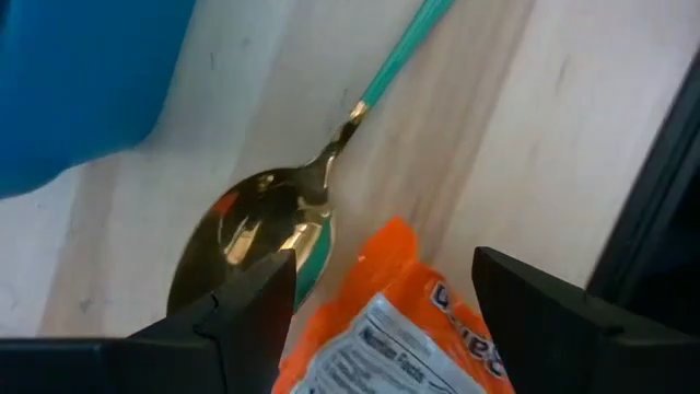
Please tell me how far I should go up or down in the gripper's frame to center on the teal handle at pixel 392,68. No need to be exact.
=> up 6 cm
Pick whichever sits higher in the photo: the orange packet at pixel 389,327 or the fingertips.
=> the fingertips
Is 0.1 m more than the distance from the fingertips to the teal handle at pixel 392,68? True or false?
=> true
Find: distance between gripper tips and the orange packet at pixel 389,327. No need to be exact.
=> 2 cm
